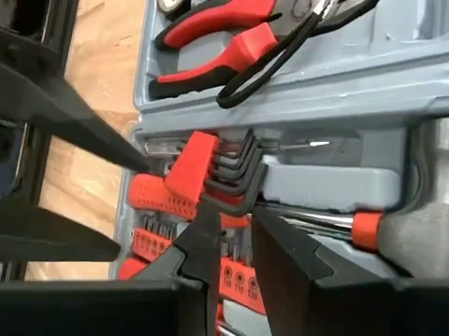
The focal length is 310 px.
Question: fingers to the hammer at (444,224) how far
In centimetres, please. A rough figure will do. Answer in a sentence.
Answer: The straight-line distance between the gripper tips and the hammer at (444,224) is 6 cm.

